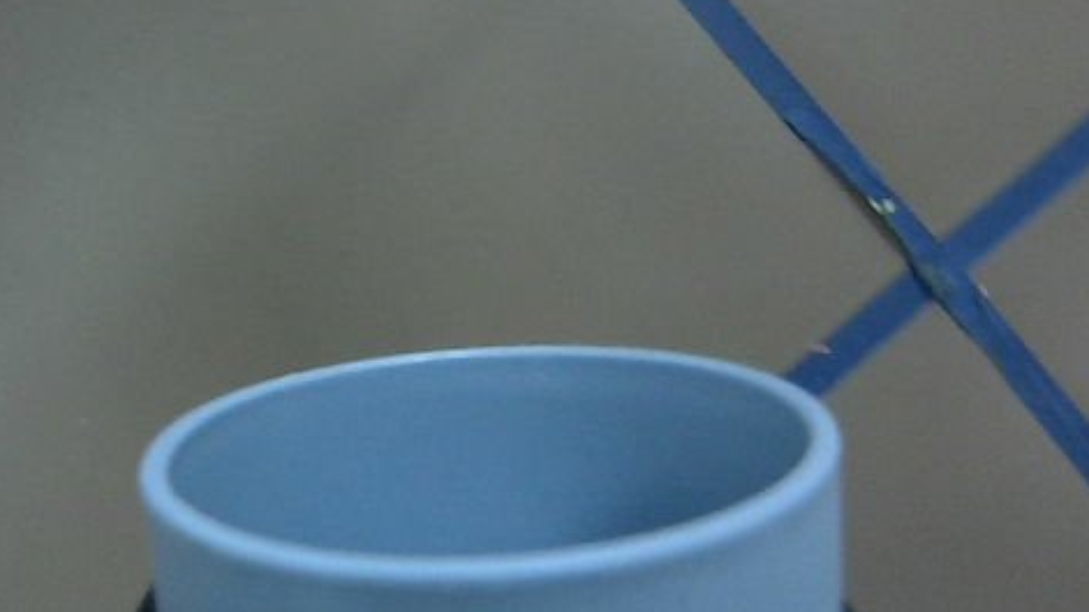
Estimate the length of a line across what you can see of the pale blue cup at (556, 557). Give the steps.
Actual span: about 8.0 cm
Opposite edges: (156, 557), (840, 557)
Apparent span = 840 - 156 = 684 px
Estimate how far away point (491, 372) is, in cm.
16.6
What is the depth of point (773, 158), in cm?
26.1
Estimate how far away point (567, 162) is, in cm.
25.8
